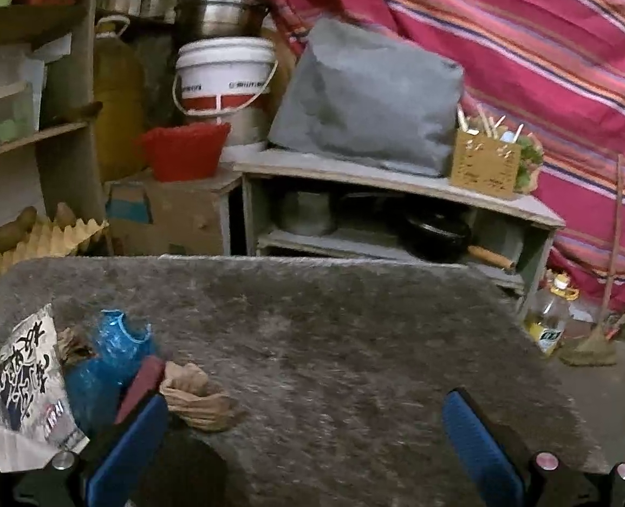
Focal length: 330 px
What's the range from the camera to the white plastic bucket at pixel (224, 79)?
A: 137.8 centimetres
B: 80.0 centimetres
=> B
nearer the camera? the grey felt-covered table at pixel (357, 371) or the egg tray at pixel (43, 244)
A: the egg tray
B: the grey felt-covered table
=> B
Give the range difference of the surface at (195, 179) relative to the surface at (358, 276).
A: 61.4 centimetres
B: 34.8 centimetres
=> B
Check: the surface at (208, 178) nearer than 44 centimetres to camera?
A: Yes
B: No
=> B
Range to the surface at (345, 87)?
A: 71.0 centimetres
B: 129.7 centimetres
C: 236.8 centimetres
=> A
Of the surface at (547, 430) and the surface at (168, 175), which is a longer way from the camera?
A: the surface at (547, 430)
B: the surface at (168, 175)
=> B
